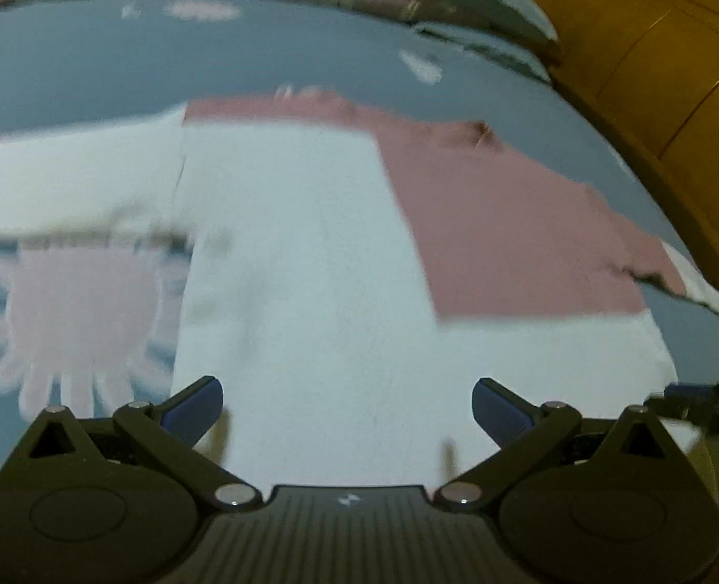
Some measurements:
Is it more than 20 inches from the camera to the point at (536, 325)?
no
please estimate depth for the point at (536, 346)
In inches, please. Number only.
9.4
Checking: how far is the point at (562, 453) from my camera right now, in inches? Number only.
3.0
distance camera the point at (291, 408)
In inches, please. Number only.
6.6
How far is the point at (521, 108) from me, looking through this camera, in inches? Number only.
23.4
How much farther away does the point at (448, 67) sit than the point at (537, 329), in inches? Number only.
13.8
